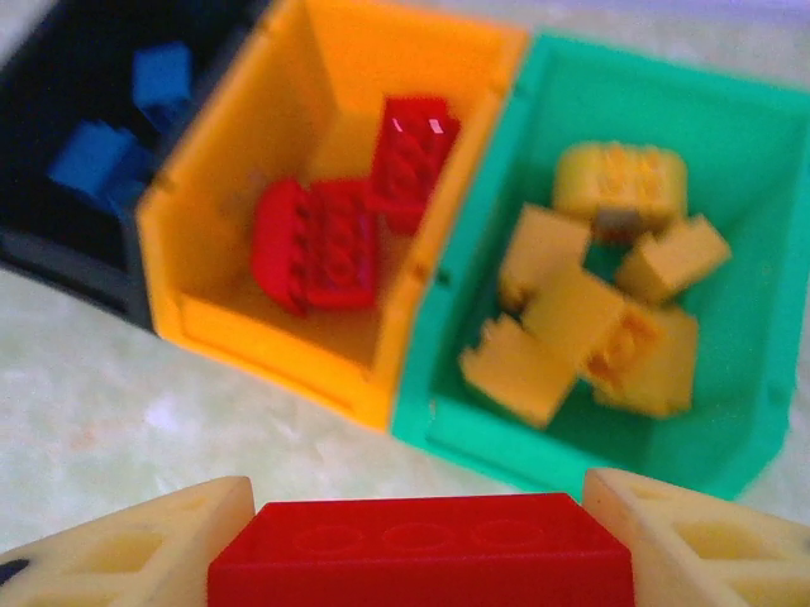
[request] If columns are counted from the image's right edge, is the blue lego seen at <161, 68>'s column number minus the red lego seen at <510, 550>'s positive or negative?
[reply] positive
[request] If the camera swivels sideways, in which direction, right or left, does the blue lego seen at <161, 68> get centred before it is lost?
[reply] left
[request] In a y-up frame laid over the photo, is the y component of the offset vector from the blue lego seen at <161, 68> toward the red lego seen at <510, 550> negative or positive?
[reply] negative
